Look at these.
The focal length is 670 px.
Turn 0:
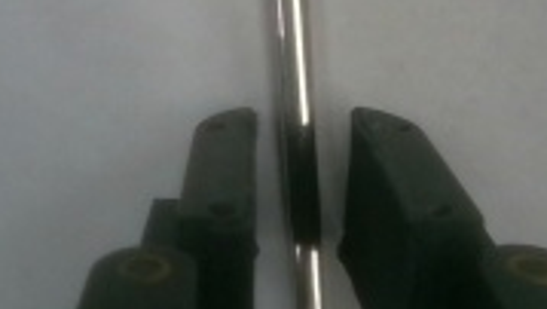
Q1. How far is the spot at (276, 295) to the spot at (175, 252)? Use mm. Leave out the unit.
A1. 49

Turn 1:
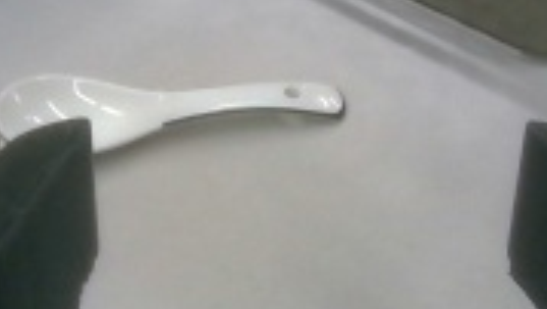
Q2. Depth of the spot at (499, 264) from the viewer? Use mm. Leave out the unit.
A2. 210

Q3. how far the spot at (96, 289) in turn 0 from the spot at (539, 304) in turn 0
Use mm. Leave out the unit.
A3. 42

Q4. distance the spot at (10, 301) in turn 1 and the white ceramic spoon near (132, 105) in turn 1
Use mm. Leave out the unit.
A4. 201

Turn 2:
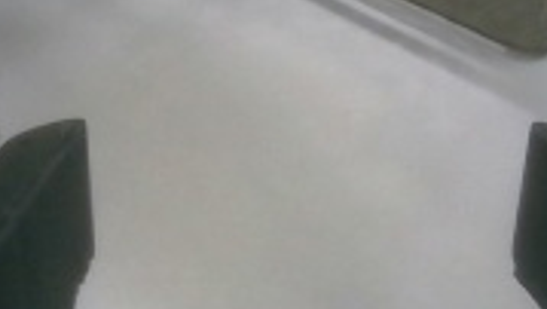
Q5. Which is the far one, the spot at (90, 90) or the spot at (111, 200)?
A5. spot at (90, 90)

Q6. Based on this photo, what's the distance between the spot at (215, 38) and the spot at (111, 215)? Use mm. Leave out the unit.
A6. 99

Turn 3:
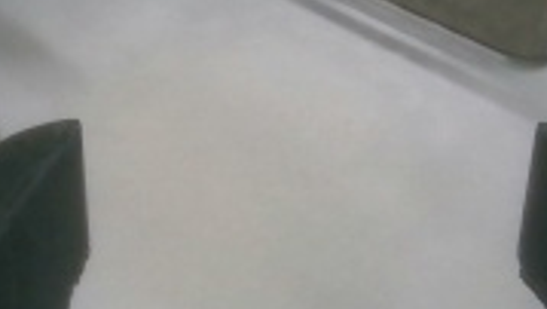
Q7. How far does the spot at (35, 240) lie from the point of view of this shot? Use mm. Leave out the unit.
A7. 78

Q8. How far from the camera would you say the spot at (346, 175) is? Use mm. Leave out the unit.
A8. 241

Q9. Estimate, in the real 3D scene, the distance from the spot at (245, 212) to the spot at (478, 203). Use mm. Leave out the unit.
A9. 79

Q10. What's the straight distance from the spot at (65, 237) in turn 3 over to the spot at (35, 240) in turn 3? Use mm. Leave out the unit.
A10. 11

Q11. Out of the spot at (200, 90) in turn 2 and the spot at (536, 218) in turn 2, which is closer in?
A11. spot at (536, 218) in turn 2

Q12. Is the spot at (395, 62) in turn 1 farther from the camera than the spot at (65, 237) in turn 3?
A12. Yes.

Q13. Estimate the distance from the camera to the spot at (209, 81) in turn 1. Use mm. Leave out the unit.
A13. 280

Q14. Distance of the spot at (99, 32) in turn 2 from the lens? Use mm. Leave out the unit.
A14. 308

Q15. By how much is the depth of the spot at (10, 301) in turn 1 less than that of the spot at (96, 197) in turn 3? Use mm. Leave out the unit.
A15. 180

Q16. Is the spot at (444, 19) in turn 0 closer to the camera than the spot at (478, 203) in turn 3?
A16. Yes.

